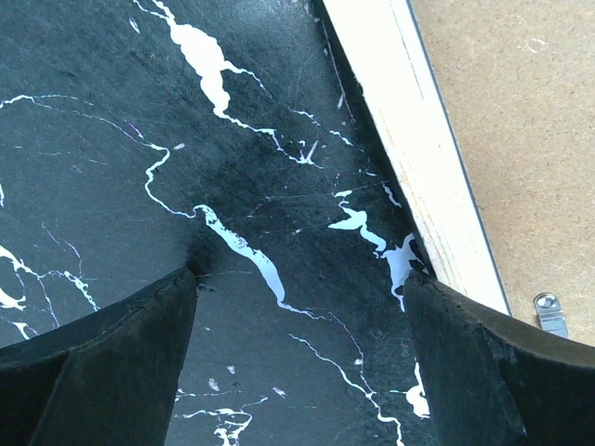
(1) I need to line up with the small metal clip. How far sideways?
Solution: The lateral offset of the small metal clip from the gripper fingertips is 0.097 m to the right.
